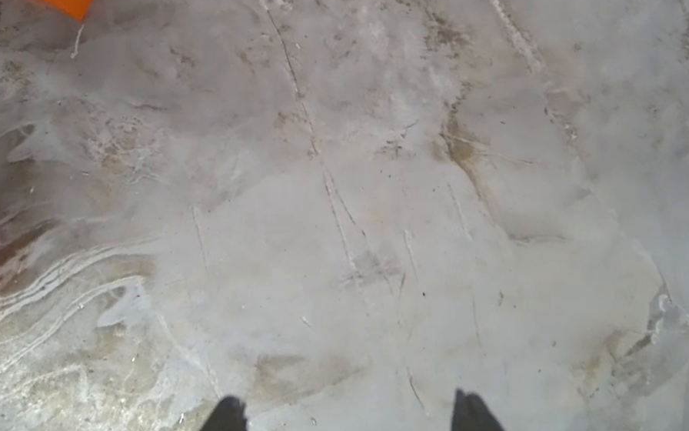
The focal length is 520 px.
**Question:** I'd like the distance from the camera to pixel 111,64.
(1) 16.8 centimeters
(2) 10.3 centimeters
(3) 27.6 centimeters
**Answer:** 3

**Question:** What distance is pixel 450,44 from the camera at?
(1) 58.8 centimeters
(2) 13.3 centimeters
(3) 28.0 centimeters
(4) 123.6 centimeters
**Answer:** 3

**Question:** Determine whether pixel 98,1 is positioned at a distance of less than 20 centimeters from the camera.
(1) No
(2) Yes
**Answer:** 1

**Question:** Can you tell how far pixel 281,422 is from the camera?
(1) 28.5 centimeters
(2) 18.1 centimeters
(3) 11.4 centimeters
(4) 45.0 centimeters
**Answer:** 1

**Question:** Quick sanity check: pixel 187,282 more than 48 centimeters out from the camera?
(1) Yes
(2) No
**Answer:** 2

